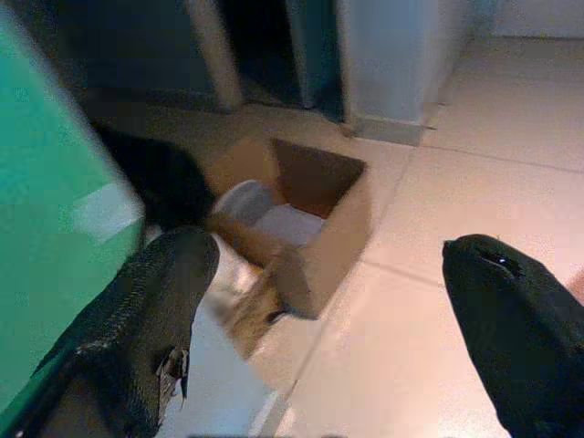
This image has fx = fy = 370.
Input: Work out how far the spot at <135, 208> is from the camera's viewpoint. (in centimeters) A rough figure will do.
Output: Approx. 38 centimeters.
Input: Determine whether the spot at <252, 398> or the spot at <373, 240> is closer to the camera.
Output: The spot at <252, 398>.
Input: Which one is more distant from the lens: the spot at <282, 359> or the spot at <268, 163>?
Output: The spot at <268, 163>.
Input: Tell me the distance from the viewpoint to the spot at <307, 361>. (in centimeters) A rough figure will do.
Output: Approx. 85 centimeters.
Input: Estimate how far from the lens the spot at <364, 187> is. (in centimeters) A rough figure will do.
Output: Approx. 87 centimeters.
Input: Kindly provide the distance between the spot at <282, 359> and the spot at <364, 187>. (in centimeters) A rough figure will do.
Output: Approx. 44 centimeters.
Input: How far is the spot at <135, 208> to the spot at <252, 398>? (in centimeters) A rough figure will do.
Output: Approx. 46 centimeters.
